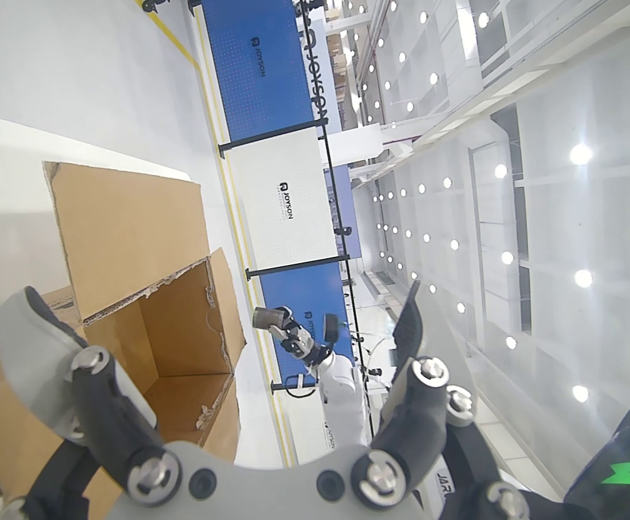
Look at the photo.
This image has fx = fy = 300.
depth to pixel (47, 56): 1.06 m.
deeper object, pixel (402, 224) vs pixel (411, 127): Pixel (402, 224).
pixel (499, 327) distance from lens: 5.49 m.
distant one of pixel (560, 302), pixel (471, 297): Pixel (471, 297).
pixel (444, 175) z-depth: 6.30 m.
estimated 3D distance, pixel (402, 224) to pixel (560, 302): 3.70 m.
